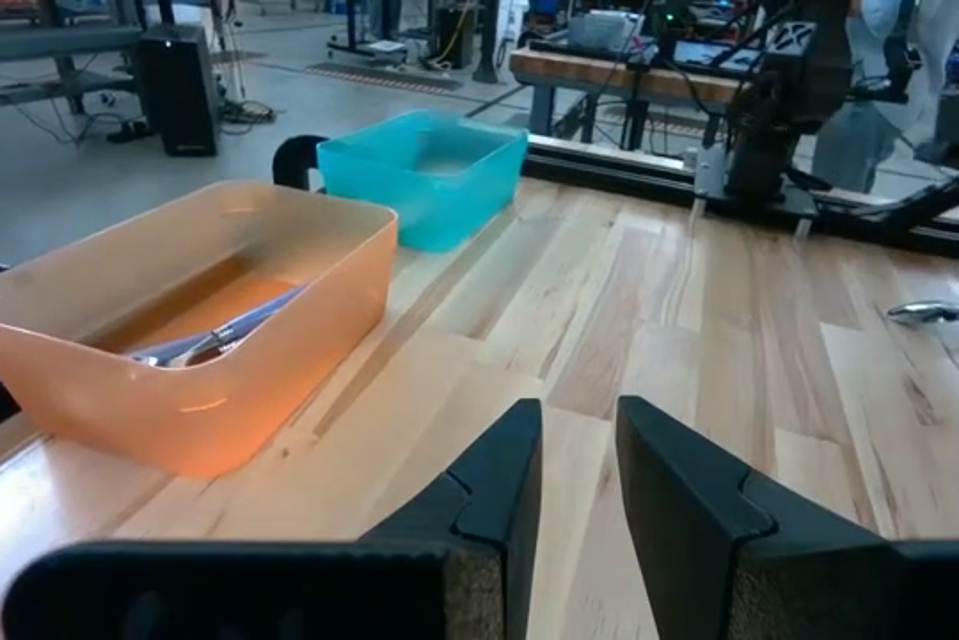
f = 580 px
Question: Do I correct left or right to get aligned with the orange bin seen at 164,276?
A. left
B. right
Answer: A

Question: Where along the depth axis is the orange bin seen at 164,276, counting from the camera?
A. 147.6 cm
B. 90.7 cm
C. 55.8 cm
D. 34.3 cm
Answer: D

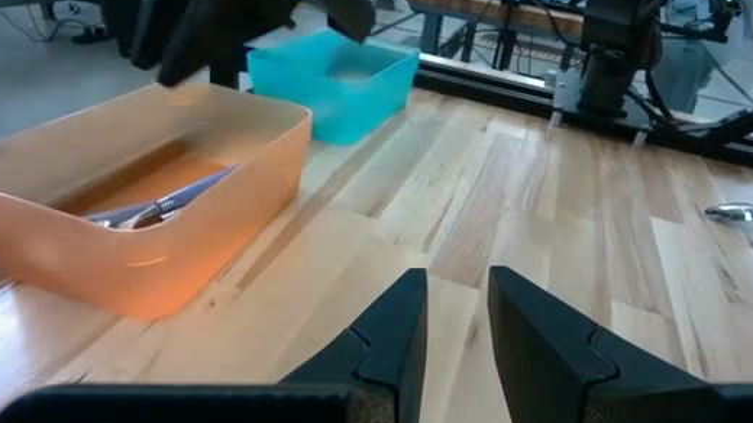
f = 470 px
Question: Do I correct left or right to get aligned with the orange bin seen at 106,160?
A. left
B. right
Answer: A

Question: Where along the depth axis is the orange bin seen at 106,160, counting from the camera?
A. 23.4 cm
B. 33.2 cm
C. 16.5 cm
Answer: B

